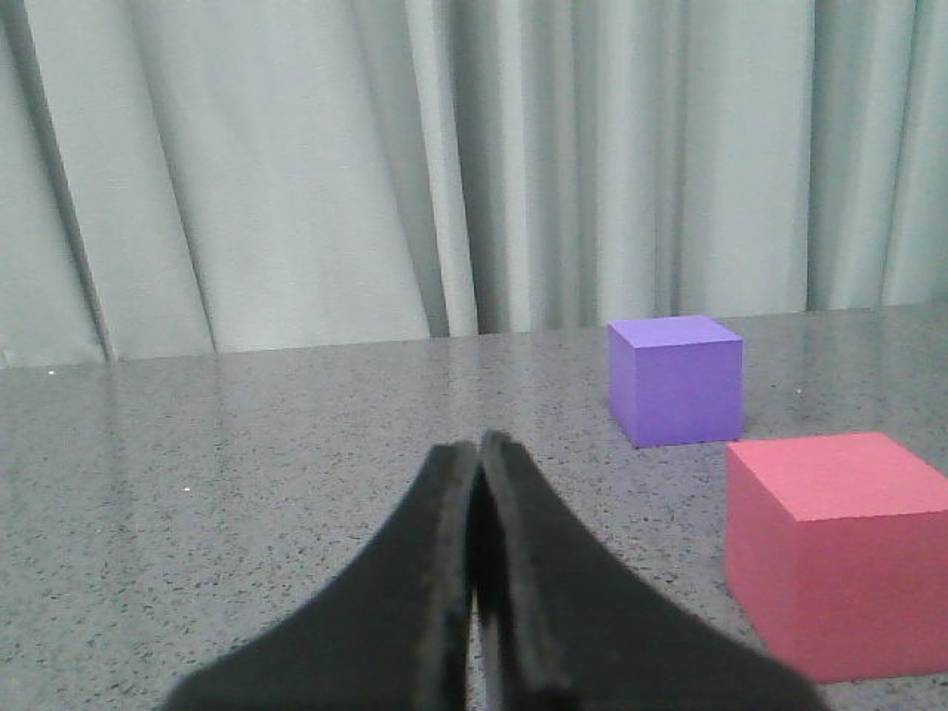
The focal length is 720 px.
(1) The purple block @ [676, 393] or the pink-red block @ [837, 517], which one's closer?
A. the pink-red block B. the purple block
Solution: A. the pink-red block
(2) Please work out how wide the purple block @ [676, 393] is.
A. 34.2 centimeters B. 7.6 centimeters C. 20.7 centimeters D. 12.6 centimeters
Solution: B. 7.6 centimeters
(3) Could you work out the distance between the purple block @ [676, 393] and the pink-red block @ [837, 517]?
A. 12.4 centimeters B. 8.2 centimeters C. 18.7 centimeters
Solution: C. 18.7 centimeters
